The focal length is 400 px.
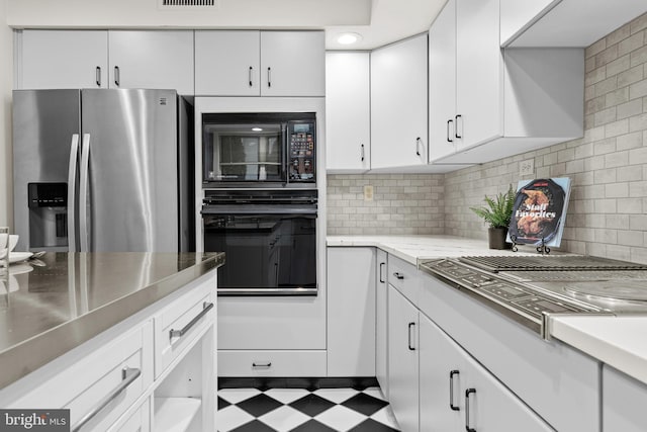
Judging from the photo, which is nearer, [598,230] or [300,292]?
[598,230]

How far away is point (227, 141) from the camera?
2479 millimetres

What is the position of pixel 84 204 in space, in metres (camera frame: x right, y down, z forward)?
(-1.36, -0.06, 2.28)

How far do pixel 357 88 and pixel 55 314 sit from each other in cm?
249

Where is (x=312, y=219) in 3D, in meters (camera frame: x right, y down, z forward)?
(-0.07, 0.02, 2.48)

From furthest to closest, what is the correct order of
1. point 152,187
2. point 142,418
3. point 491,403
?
point 152,187 → point 491,403 → point 142,418

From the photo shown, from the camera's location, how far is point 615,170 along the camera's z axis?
4.67 feet

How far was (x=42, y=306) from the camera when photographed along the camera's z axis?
0.61 meters

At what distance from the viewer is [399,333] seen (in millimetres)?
1942

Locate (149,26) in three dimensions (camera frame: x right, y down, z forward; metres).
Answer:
(-1.07, -1.16, 2.47)

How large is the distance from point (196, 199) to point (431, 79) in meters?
1.63

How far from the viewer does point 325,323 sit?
2.52 m

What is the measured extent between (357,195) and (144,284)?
2.45m

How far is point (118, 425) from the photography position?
0.67 meters

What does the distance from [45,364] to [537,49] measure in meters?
1.80

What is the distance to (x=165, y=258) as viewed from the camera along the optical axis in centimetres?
127

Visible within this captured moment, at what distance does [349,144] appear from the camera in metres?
2.76

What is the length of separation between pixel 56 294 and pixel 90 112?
2.01 metres

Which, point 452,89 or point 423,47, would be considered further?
point 423,47

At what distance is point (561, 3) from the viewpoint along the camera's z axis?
123cm

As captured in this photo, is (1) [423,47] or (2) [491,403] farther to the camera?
(1) [423,47]

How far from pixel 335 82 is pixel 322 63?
9.9 inches

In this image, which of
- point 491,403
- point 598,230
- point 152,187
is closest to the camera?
point 491,403
